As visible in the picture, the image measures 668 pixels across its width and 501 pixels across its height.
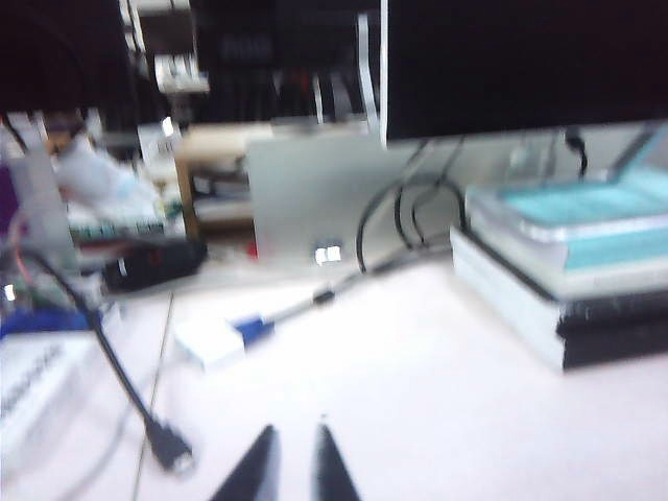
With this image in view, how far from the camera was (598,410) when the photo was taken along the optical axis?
0.324 meters

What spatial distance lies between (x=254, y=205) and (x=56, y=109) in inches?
8.78

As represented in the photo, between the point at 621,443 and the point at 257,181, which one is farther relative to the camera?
the point at 257,181

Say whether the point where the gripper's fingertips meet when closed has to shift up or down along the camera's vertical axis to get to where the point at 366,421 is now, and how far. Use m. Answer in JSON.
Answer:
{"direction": "down", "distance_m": 0.082}

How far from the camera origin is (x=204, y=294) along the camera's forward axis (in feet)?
1.749

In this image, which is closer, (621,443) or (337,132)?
(621,443)

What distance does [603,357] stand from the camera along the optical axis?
375 millimetres

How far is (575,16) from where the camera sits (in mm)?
380

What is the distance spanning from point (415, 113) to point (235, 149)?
26.9cm

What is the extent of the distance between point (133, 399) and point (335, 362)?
0.157m

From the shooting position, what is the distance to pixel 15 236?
0.435m

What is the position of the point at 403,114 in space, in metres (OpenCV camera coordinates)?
(0.048, -0.110, 0.379)

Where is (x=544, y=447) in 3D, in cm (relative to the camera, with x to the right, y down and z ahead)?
(12.7, 12.3, 30.0)

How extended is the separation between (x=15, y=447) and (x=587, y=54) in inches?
20.25

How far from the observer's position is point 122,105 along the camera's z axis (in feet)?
1.682

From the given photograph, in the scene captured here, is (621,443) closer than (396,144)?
Yes

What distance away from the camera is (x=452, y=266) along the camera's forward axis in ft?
1.771

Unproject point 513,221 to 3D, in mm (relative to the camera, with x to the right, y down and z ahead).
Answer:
(158, -28, 442)

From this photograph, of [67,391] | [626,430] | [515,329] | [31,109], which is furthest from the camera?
[31,109]

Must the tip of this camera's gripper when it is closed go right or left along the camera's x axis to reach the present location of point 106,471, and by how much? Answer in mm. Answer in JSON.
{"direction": "left", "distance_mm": 147}

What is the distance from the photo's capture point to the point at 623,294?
0.387 meters

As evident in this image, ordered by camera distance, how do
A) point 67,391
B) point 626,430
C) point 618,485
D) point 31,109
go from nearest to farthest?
point 618,485 → point 626,430 → point 67,391 → point 31,109

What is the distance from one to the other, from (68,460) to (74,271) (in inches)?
8.23

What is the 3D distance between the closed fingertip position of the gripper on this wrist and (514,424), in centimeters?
26.8

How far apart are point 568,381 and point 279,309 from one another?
0.272 m

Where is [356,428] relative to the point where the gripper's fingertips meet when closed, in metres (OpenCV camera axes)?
(0.019, 0.085, 0.235)

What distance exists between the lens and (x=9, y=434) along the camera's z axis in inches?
12.14
